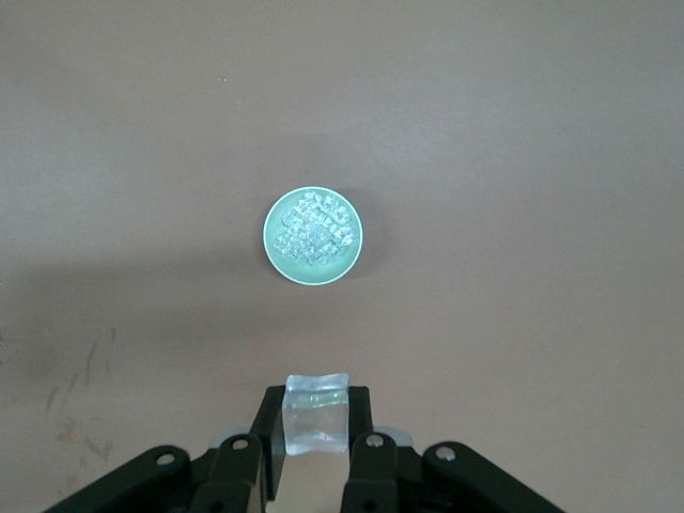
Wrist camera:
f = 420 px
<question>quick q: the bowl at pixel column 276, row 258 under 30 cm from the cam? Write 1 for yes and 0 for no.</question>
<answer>0</answer>
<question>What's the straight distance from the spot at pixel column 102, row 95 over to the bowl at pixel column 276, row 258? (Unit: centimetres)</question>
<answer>Approx. 34 cm</answer>
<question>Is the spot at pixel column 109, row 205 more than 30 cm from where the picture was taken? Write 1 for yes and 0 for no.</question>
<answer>1</answer>
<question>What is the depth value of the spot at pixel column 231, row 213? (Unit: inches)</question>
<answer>Approx. 24 in</answer>
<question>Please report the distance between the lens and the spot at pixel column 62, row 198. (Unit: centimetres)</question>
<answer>Approx. 60 cm</answer>
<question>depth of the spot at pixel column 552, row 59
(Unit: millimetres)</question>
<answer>Approx. 566 mm</answer>
